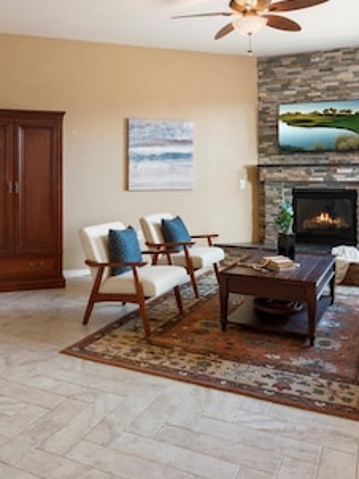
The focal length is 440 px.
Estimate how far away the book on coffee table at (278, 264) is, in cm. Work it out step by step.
Opposite edges: (258, 264), (299, 264)
True size ≈ 32.9 cm
Size in the image = 299 − 258 = 41 px
Distance = focal length × true size ÷ size in the image = 440 × 32.9 ÷ 41 = 353.1 cm
